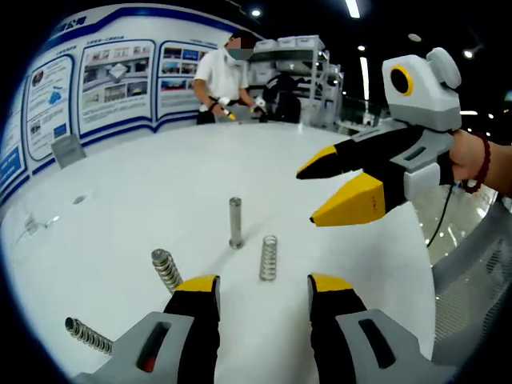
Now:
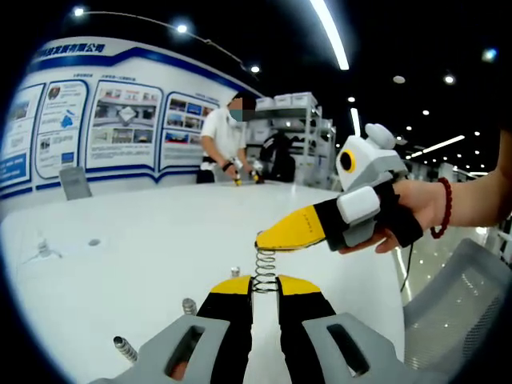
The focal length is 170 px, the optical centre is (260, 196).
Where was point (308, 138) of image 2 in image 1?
[314, 81]
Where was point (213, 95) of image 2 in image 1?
[211, 40]
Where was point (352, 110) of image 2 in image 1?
[361, 58]
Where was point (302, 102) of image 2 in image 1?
[309, 44]
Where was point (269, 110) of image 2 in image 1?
[271, 51]
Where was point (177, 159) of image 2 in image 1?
[175, 106]
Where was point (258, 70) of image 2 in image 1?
[259, 13]
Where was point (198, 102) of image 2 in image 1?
[194, 47]
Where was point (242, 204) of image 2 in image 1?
[244, 139]
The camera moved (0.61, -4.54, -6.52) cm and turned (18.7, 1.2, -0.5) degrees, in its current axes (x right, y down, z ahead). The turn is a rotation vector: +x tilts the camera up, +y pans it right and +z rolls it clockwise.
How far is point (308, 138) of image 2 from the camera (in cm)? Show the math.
In image 1: (314, 81)
Lens distortion: too large to triangulate
Depth by eye ≈ 202.8 cm
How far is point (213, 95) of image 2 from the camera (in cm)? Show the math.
In image 1: (211, 40)
Lens distortion: too large to triangulate
Depth by eye ≈ 235.7 cm
